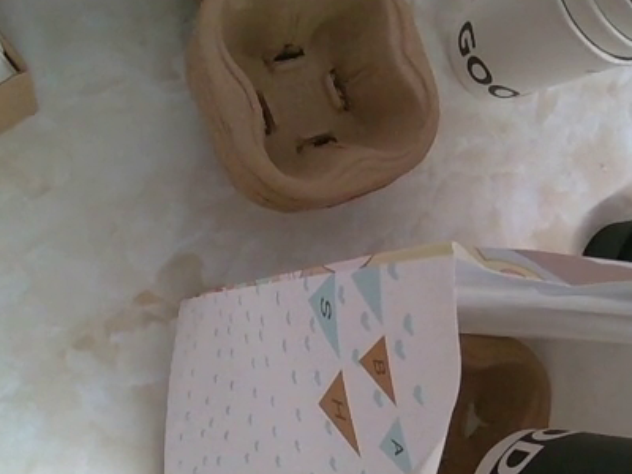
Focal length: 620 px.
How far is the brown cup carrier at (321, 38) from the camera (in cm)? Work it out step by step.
Physical size ≈ 10.8 cm
Edge pixels: (191, 89), (406, 6)
Apparent size = sqrt((406 - 191)^2 + (89 - 6)^2) = 230 px
Depth = focal length * physical size / apparent size = 620 * 10.8 / 230 = 29.1 cm
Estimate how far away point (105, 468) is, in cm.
31.2
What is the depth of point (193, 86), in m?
0.273
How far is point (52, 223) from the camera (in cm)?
29.9
